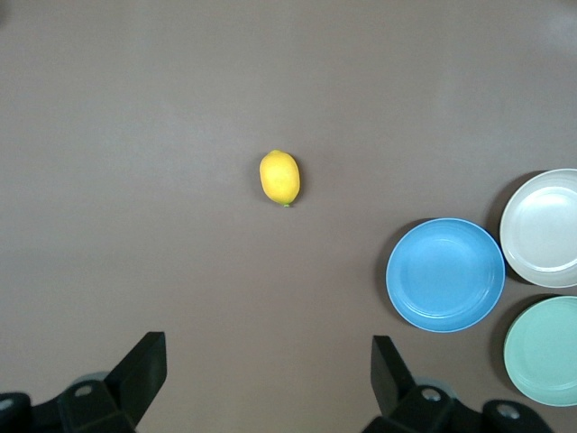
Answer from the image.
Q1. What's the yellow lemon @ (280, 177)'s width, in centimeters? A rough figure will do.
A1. About 7 centimeters, judging by the image.

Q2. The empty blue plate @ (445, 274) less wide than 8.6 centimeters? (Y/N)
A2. N

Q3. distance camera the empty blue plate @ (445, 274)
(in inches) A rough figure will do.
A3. 23 inches, roughly.

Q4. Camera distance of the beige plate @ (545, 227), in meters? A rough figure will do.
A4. It's about 0.57 meters away.

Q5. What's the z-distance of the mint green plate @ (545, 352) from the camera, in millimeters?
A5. Its depth is about 583 millimeters.

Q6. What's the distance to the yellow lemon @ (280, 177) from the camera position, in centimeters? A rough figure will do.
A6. It's 55 centimeters away.

